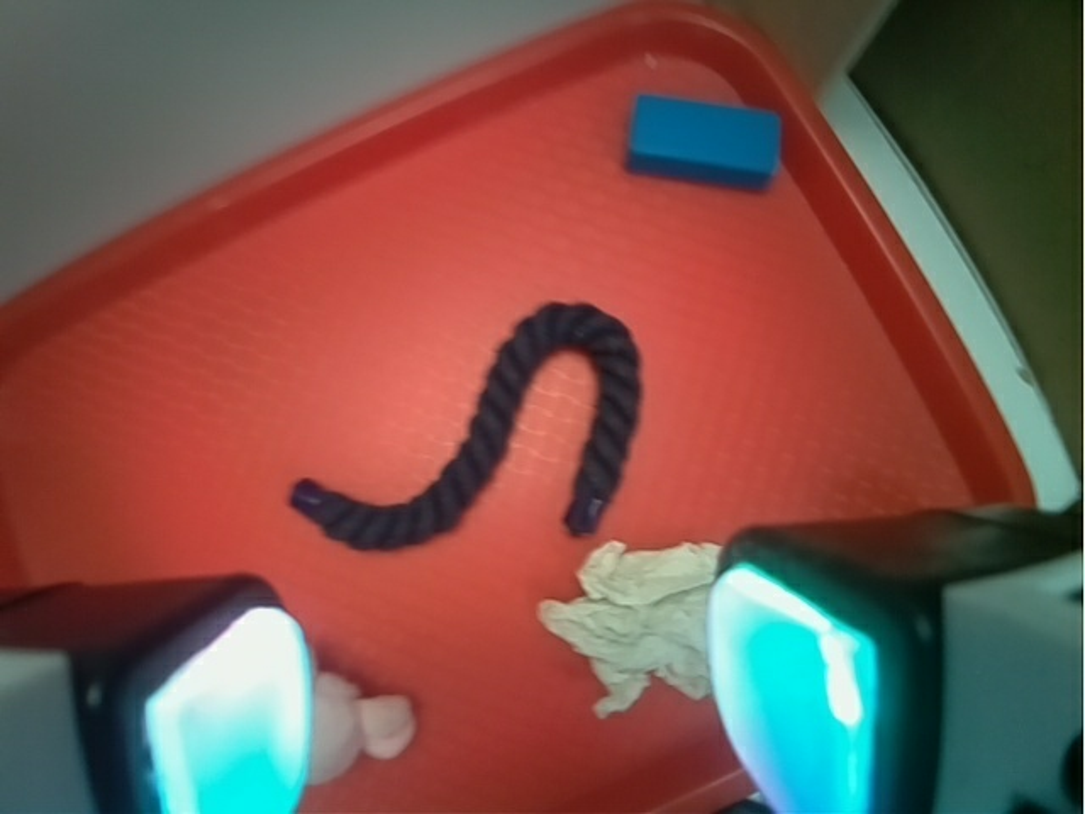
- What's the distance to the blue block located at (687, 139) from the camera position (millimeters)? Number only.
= 223
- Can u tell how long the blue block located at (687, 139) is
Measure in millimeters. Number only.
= 61
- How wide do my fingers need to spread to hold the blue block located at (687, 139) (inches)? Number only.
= 1.2
